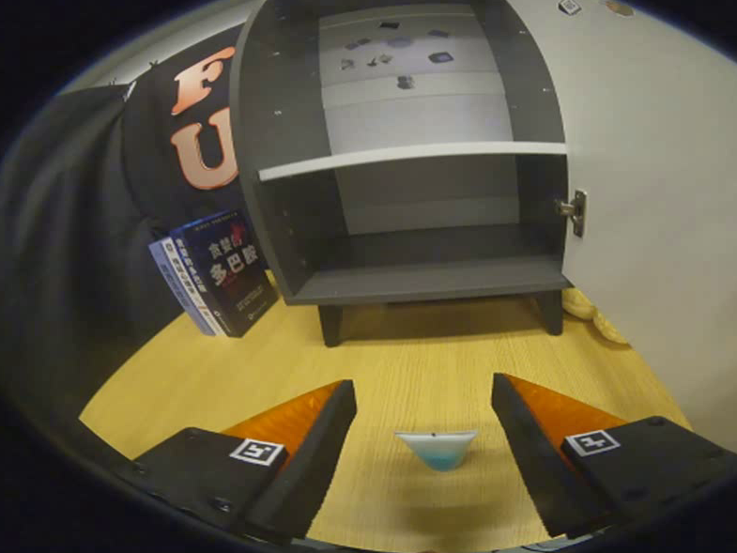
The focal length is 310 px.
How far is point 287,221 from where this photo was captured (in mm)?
388

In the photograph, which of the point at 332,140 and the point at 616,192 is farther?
the point at 332,140

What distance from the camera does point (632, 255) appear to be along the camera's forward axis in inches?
6.98

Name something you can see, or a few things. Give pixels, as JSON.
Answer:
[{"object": "small grey cabinet", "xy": [410, 211]}, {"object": "wooden table", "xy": [420, 358]}, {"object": "white shelf", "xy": [408, 154]}, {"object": "bare bottom board", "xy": [429, 280]}]

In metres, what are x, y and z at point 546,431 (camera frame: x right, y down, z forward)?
(0.055, 0.058, 0.075)

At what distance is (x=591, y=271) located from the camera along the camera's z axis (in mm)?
251

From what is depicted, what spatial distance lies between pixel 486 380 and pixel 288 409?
267 millimetres

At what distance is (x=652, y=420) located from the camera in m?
0.056

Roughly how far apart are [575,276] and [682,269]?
0.171 metres

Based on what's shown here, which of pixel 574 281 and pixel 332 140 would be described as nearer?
pixel 574 281

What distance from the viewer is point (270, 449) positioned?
7.5 cm

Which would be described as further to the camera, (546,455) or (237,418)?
(237,418)

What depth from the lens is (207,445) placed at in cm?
7.1

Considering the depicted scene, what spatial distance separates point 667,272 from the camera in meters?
0.136

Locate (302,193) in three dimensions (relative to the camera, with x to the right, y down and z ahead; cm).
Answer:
(-10.0, -13.8, 43.3)

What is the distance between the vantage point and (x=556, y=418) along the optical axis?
0.270 ft

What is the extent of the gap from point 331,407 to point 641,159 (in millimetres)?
259
